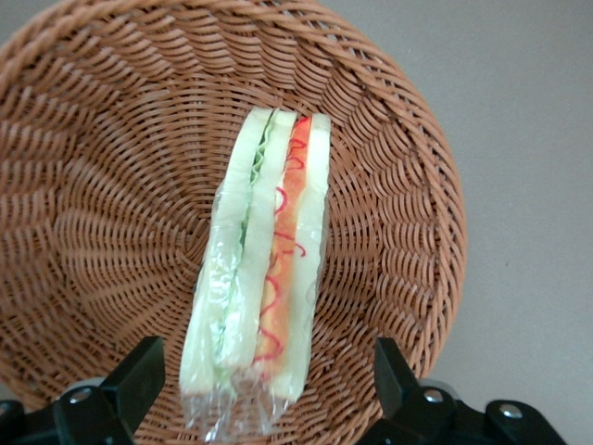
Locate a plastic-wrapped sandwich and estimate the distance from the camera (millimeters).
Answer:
[269,241], 152 millimeters

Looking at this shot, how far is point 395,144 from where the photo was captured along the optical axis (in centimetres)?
19.7

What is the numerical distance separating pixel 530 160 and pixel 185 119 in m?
0.23

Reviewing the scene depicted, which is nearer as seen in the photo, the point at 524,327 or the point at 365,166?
the point at 365,166

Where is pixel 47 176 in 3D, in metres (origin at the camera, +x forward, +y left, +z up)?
(0.226, 0.159, 0.032)

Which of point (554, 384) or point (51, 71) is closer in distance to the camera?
point (51, 71)

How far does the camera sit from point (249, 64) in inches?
8.14

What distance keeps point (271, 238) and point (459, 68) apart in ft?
0.58

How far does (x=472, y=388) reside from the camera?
0.28 metres

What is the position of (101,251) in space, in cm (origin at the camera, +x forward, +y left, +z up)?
(24.0, 13.2, -1.6)

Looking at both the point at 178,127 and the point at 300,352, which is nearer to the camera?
the point at 300,352

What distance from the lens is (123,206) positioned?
0.23 metres

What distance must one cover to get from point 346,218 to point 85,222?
0.17 m

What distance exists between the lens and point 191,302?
25.0cm

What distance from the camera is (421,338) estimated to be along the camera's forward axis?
20.8cm

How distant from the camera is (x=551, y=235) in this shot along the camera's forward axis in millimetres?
258

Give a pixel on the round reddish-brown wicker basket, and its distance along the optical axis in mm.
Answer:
[102, 213], 235 mm

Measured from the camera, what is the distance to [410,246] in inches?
8.66

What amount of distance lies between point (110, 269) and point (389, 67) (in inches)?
8.39
